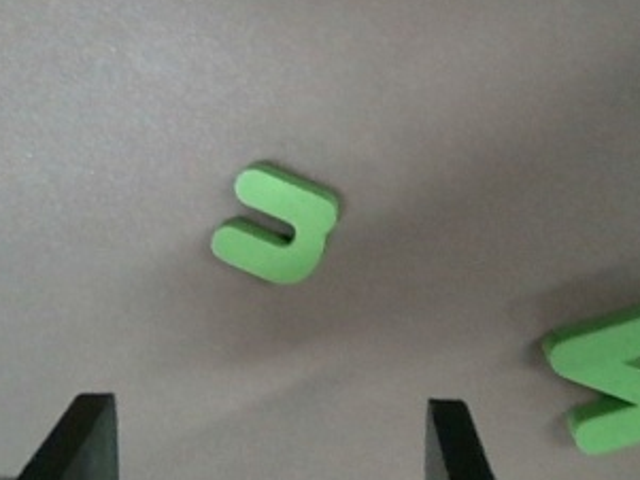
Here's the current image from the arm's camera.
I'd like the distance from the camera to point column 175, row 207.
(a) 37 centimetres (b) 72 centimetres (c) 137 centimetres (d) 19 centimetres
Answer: d
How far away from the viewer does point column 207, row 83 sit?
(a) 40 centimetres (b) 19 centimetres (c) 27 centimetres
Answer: b
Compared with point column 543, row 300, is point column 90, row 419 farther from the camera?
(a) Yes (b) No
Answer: b
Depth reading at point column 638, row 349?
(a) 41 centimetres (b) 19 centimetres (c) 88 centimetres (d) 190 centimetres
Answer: b
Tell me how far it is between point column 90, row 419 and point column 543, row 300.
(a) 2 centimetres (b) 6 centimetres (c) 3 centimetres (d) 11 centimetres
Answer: d
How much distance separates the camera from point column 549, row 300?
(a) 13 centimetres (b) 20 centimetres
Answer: b
